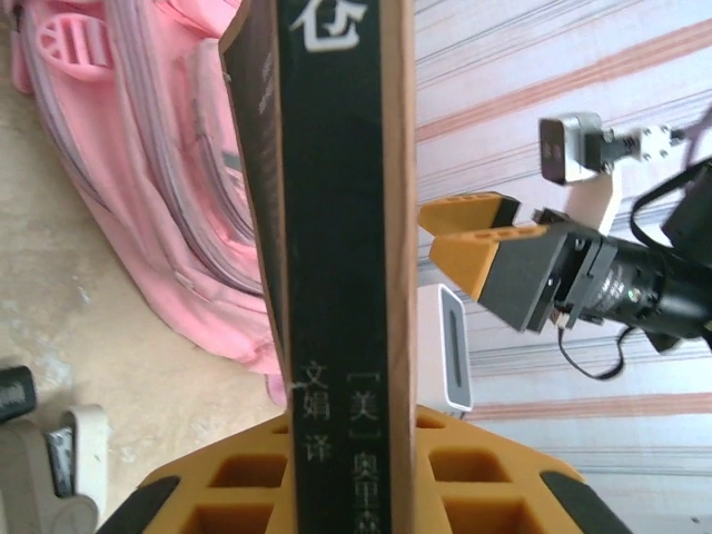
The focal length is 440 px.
In camera coordinates, the surface at (x=151, y=477) has a depth of 6.5 centimeters.
In camera coordinates, the surface at (x=646, y=53) has a depth of 59.8 centimeters.
In camera coordinates, the surface at (x=62, y=201) has a depth of 25.1 centimeters.
In camera coordinates, the surface at (x=155, y=150) has a depth of 24.5 centimeters.
In camera coordinates, the surface at (x=448, y=464) has a depth of 7.2 centimeters.
In camera coordinates, the surface at (x=475, y=184) has a depth of 73.5 centimeters.
Going straight from the surface at (x=151, y=477) to the surface at (x=62, y=201) covers 24.3 centimeters.
The distance from the camera to the surface at (x=478, y=152) comes out to 72.2 centimeters.
